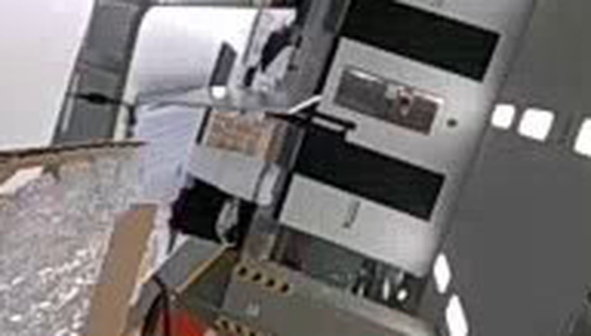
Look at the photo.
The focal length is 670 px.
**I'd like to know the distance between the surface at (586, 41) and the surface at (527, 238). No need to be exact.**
Roughly 2.1m.

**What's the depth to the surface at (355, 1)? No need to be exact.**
Its depth is about 10.3m.

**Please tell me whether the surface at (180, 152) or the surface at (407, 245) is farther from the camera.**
The surface at (407, 245) is further away.

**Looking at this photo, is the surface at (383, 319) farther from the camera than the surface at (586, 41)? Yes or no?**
Yes

